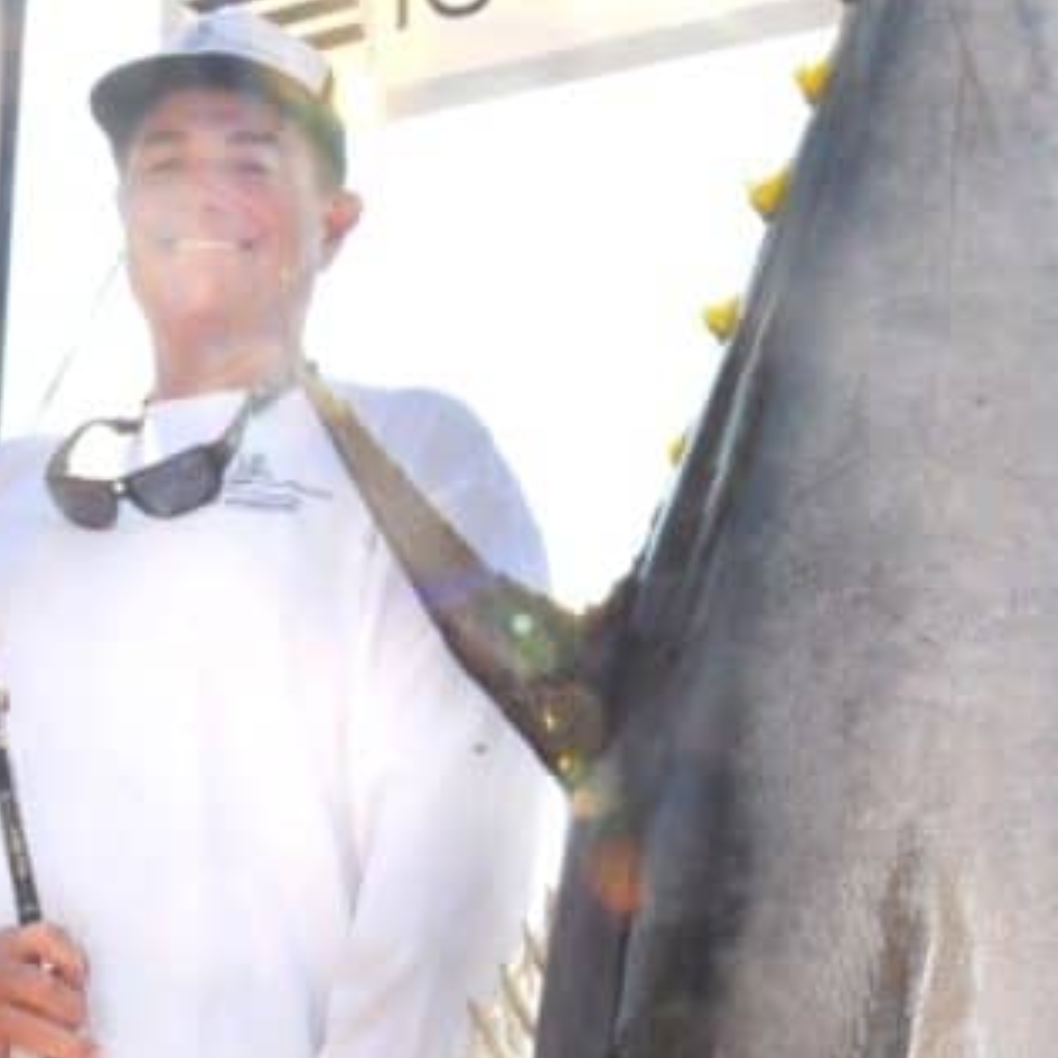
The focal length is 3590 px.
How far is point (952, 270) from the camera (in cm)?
181.7
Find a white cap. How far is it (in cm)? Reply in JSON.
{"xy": [226, 65], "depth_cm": 258.5}
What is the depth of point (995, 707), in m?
1.715
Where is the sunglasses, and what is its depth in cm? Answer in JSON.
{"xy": [152, 478], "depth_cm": 256.9}
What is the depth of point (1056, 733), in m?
1.707
